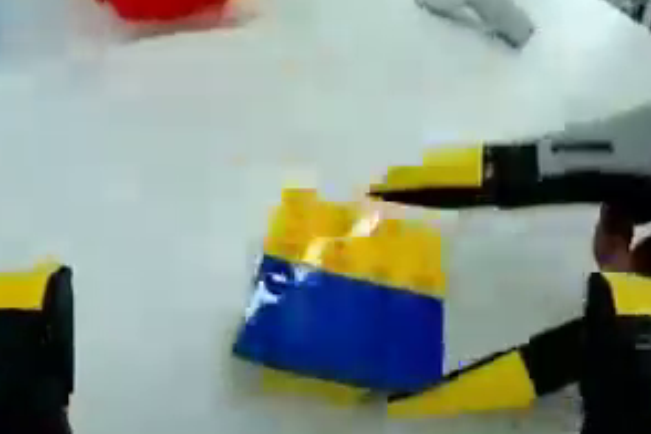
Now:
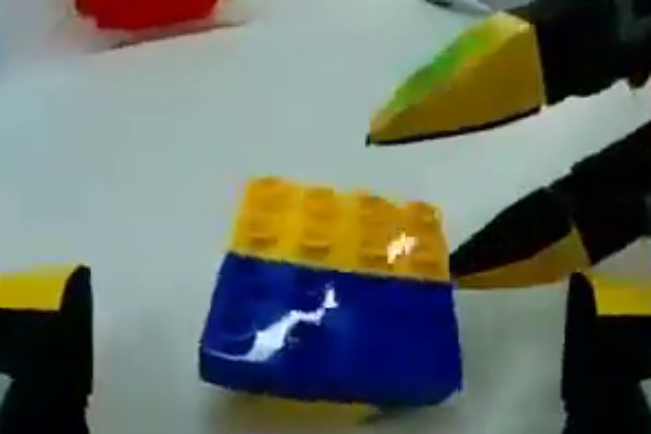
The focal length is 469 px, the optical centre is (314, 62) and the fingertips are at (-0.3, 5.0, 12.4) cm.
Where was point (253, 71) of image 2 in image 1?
[265, 75]
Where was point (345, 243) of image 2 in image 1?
[361, 258]
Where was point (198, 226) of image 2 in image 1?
[203, 239]
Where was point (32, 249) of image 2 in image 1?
[40, 249]
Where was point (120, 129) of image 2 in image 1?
[140, 128]
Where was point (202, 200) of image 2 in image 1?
[211, 212]
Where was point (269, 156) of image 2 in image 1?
[278, 163]
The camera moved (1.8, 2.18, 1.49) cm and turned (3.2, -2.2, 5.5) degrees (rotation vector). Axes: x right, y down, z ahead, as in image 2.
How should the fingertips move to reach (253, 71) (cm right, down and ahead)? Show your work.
Match in image 1: (265, 75)
Lens distortion: small
With the camera's turn undone = (265, 75) rotated by (-3.2, 2.2, -5.5) degrees = (286, 105)
Parallax in y = 105 - 71 = 34 px
Pixels from centre = 105 - 62 = 43 px
Depth = (focal length * move down - pixels from centre * move ahead) / parallax = (469 * 2.18 - 43 * 1.49) / 34 = (1022.42 - 64.07) / 34 = 958.35 / 34 = 28.2 cm
Right of the camera = (x - centre x) * depth / focal length = (253 - 314) * 28.2 / 469 = -3.7 cm
Down from the camera = (y - centre y) * depth / focal length = (71 - 62) * 28.2 / 469 = 0.5 cm
Offset = (right, down, depth) - fingertips = (-3.7, 0.5, 28.2) - (-0.3, 5.0, 12.4) = (-3.4, -4.5, 15.8) cm
Between the fingers? no
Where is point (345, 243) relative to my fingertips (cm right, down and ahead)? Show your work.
Match in image 1: (361, 258)
Lens distortion: noticeable, but triangulation still works here
With the camera's turn undone = (361, 258) rotated by (-3.2, 2.2, -5.5) degrees = (401, 284)
Parallax in x = 401 - 345 = 56 px
Pixels from centre = 401 - 314 = 87 px
Depth = (focal length * move right - pixels from centre * move ahead) / parallax = (469 * 1.8 - 87 * 1.49) / 56 = (844.2 - 129.63) / 56 = 714.57 / 56 = 12.8 cm
Right of the camera ≈ 0.9 cm
Down from the camera ≈ 5.2 cm
Offset = (right, down, depth) - fingertips = (0.9, 5.2, 12.8) - (-0.3, 5.0, 12.4) = (1.2, 0.2, 0.4) cm
Between the fingers? yes
